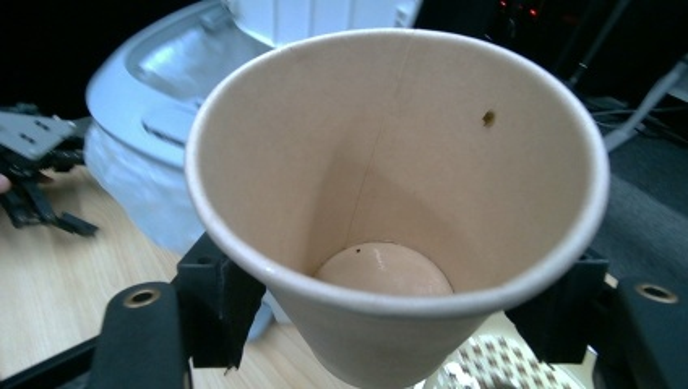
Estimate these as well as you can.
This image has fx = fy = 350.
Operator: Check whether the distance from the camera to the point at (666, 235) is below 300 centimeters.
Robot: yes
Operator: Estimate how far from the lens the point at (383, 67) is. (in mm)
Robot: The point at (383, 67) sits about 82 millimeters away.
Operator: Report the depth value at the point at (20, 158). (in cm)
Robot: Depth: 35.5 centimeters.
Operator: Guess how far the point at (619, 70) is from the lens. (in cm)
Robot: 178.3 centimeters, roughly.
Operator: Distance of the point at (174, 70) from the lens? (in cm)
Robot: The depth is 26.1 centimeters.
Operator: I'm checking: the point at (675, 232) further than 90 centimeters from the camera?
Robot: yes
